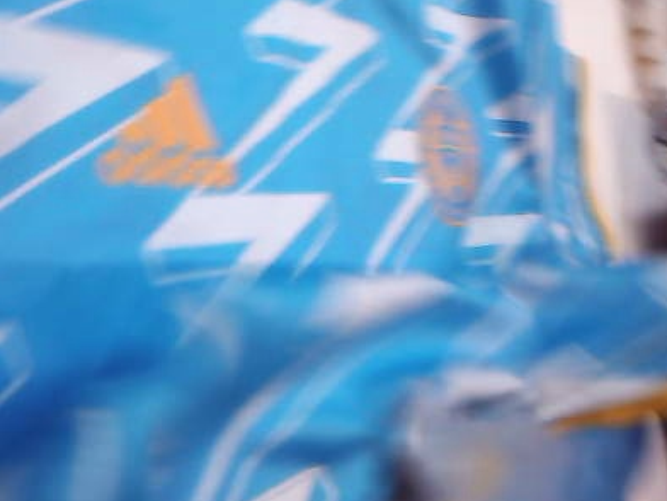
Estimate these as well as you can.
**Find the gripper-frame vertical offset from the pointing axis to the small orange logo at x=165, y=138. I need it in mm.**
down 26

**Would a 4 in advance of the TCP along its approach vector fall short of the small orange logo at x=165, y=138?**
yes

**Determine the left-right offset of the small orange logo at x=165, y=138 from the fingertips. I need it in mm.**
left 35

